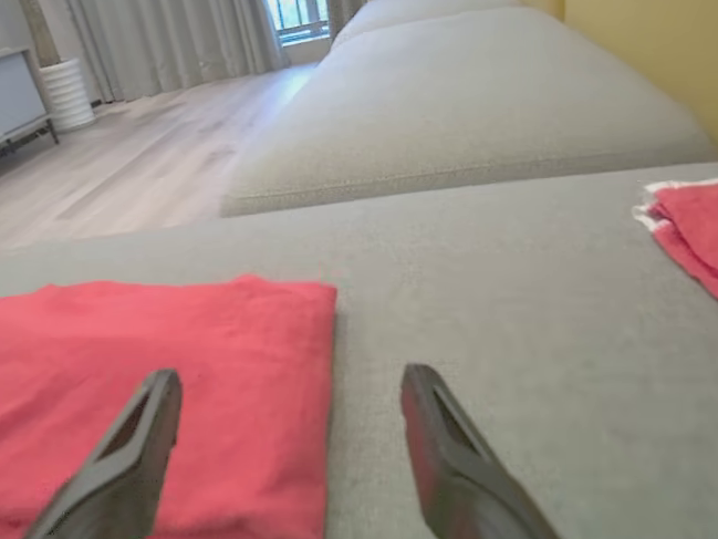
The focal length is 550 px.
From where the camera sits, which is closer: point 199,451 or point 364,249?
point 199,451

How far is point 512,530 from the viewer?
0.07 m

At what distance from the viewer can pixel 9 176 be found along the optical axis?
2425mm

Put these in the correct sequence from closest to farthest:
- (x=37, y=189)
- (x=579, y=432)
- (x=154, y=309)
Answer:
(x=579, y=432)
(x=154, y=309)
(x=37, y=189)

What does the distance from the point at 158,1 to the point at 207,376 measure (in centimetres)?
400.3

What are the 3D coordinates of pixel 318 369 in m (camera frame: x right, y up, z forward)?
(-0.017, -0.041, 0.221)

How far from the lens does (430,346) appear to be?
0.26 m

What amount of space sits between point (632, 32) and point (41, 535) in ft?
3.46

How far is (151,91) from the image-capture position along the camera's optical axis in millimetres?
3834

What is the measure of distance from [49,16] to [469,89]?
3.42 meters

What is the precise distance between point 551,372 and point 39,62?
3.69 metres

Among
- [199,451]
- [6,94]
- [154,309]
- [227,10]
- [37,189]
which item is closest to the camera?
[199,451]

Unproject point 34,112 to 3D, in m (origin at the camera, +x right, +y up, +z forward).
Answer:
(-1.688, 0.831, 2.749)

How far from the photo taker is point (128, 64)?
3754 mm

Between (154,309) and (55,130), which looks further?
(55,130)

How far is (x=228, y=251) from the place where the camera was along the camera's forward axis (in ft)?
1.26

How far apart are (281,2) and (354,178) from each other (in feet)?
11.35

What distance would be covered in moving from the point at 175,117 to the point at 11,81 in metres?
0.81

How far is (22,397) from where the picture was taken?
208 mm

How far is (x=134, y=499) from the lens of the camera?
7.4 centimetres

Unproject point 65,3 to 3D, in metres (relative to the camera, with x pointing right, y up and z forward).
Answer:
(-1.946, 1.773, 3.593)

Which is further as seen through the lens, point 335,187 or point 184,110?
point 184,110

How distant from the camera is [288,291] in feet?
0.84
